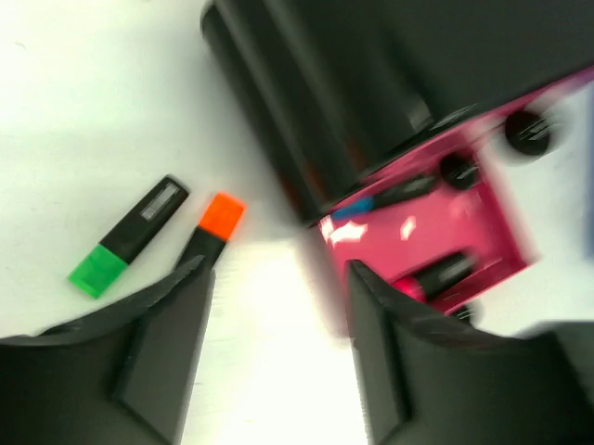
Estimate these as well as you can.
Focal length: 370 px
**Question:** Looking at the green-capped highlighter located at (131, 236), how wide is it in cm? Answer in JSON.
**Answer:** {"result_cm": 2.6}

**Question:** What's the depth to the orange-capped highlighter located at (215, 222) in cm? Answer in JSON.
**Answer:** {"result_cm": 28.4}

**Question:** How long is it, the green-capped highlighter located at (131, 236) in cm? Answer in JSON.
**Answer:** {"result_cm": 10.4}

**Question:** What's the depth to the green-capped highlighter located at (131, 236) in cm? Answer in JSON.
**Answer:** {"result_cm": 26.8}

**Question:** If I drew a straight line from the green-capped highlighter located at (131, 236) to the orange-capped highlighter located at (215, 222), how long would it be in cm? Answer in JSON.
**Answer:** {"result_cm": 6.2}

